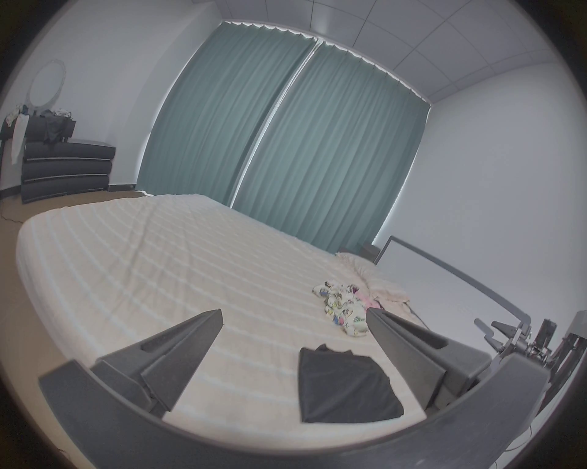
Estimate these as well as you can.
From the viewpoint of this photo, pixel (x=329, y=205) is 1.79 m away.
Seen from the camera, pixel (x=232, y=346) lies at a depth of 0.32 m.
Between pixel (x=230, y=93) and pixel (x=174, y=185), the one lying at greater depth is pixel (x=174, y=185).
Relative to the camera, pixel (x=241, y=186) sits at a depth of 1.72 m.
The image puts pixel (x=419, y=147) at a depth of 1.54 m.
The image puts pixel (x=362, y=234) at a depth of 1.92 m.
